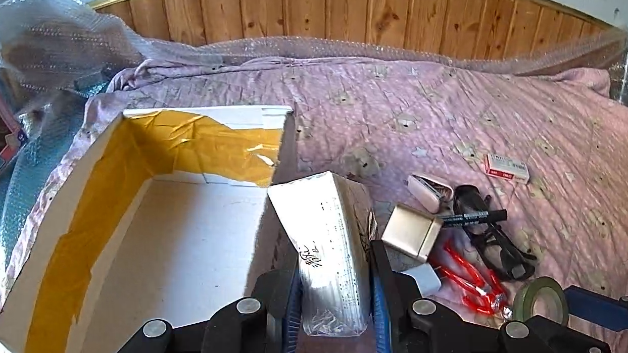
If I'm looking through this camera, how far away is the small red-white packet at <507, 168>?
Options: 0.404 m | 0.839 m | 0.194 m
0.404 m
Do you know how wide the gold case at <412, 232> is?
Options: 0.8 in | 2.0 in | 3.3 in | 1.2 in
2.0 in
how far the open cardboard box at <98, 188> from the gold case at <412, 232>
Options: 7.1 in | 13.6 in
13.6 in
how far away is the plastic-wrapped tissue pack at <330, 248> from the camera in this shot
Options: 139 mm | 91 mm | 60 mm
91 mm
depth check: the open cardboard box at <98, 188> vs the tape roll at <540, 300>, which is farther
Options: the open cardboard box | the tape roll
the open cardboard box
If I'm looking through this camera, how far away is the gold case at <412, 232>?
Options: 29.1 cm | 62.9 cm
29.1 cm
